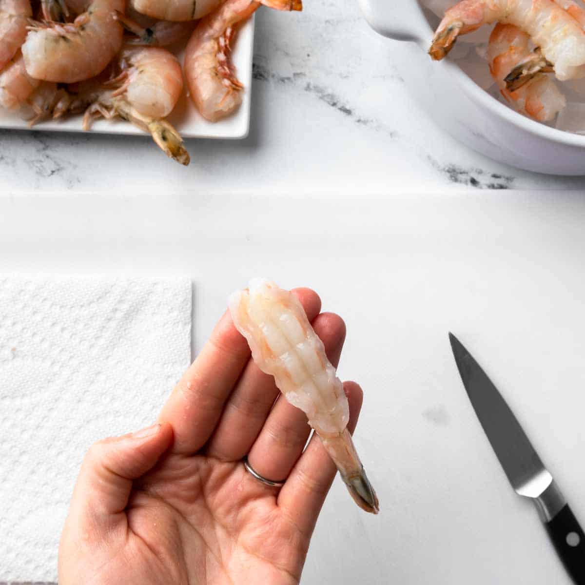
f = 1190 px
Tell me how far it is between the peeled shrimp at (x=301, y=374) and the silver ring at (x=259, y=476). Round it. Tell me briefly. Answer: Looks like 7 centimetres.
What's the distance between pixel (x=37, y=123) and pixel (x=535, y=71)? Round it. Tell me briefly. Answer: Around 21 centimetres.
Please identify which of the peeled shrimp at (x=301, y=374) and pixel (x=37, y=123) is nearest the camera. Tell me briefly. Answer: The peeled shrimp at (x=301, y=374) is in front.
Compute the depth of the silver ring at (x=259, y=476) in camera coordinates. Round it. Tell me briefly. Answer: Estimated at 48 centimetres.
